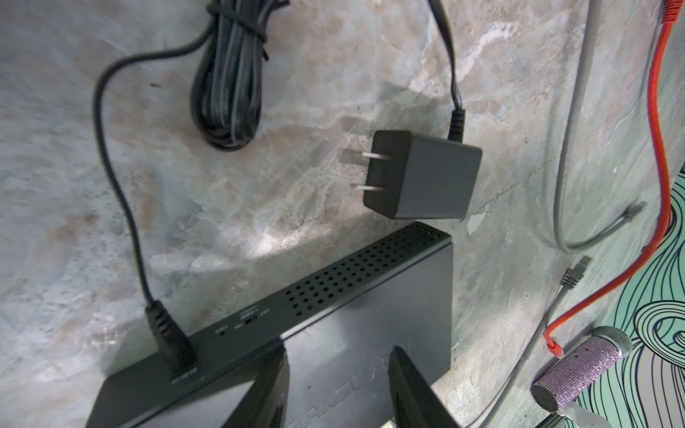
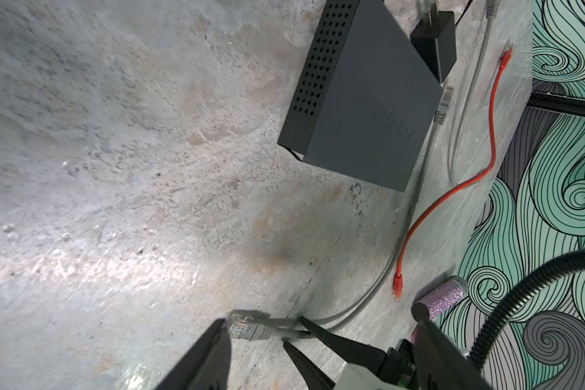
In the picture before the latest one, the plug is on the left.
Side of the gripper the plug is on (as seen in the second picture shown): right
